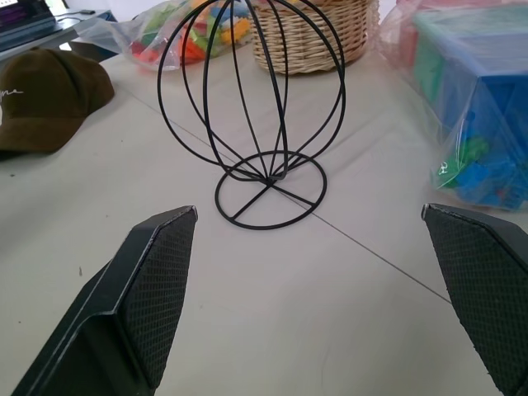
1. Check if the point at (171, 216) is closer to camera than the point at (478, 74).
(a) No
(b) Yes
b
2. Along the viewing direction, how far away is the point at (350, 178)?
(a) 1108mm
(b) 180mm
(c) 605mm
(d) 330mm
d
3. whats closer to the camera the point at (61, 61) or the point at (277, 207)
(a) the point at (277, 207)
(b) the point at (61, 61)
a
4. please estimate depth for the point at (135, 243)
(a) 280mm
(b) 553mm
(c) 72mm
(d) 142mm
c
